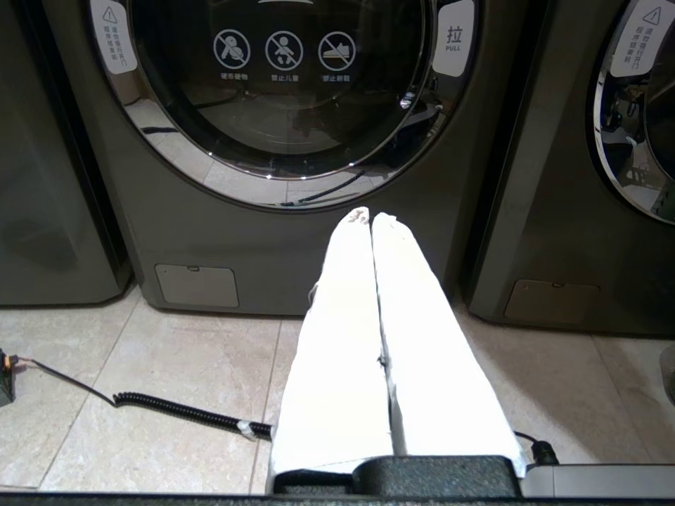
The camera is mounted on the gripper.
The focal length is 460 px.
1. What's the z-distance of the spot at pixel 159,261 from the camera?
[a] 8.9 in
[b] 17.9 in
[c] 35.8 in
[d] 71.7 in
c
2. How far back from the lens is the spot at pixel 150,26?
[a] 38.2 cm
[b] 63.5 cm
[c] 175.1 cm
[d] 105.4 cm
b
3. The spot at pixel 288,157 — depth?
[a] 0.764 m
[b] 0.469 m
a
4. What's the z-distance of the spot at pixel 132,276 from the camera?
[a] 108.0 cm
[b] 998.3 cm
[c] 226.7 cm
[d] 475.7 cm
a
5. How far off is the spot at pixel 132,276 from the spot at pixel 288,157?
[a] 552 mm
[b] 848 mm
a
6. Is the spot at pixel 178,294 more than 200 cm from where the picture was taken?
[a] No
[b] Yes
a
